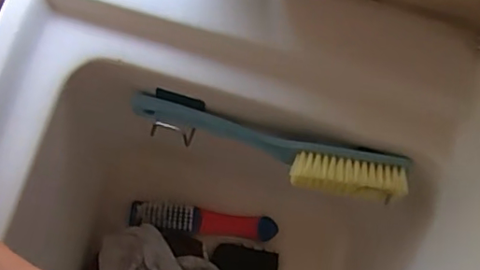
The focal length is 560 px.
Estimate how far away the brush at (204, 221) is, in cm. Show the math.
Edges: (130, 210), (277, 232)
True size parallel to the image plane ~ 15.8 cm
Size in pixels = sqrt((277 - 130)**2 + (232 - 210)**2) = 149 px
Depth = focal length * true size / size in pixels = 560 * 15.8 / 149 = 59.4 cm
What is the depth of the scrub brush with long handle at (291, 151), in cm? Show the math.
Edges: (133, 111), (408, 187)
True size parallel to the image plane ~ 23.1 cm
Size in pixels = sqrt((408 - 133)**2 + (187 - 111)**2) = 285 px
Depth = focal length * true size / size in pixels = 560 * 23.1 / 285 = 45.4 cm
